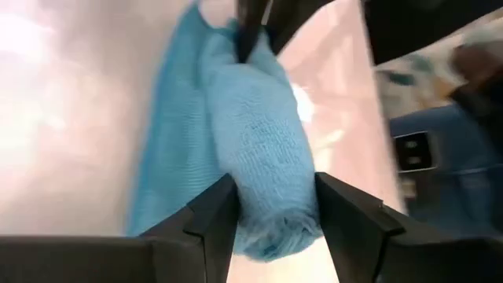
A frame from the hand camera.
Input: Can you confirm the jaws are lined up with the turquoise towel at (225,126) to within 20 mm? (yes/no)
Output: no
Input: The turquoise towel — how far ahead of the fingertips along the approach axis? (in mm)
Output: 15
